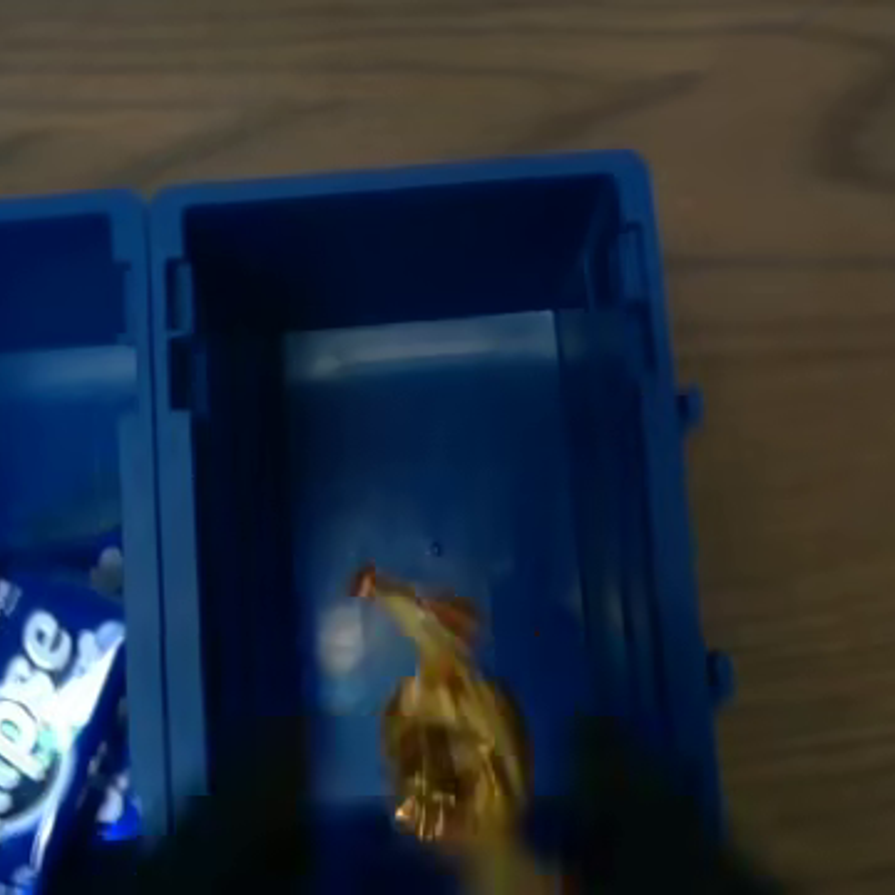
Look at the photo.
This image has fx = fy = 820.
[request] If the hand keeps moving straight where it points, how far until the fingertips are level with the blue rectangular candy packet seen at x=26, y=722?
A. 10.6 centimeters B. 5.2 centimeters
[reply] B
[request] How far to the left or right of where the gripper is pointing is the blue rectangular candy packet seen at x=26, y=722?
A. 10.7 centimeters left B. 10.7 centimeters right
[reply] A
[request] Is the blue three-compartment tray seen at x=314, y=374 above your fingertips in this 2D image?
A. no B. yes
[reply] B
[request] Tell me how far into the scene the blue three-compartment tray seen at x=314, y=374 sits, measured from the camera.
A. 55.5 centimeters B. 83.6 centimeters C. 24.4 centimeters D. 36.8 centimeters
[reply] C
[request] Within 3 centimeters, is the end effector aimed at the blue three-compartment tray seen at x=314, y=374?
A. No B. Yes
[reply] A
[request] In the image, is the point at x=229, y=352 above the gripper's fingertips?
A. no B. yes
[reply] B
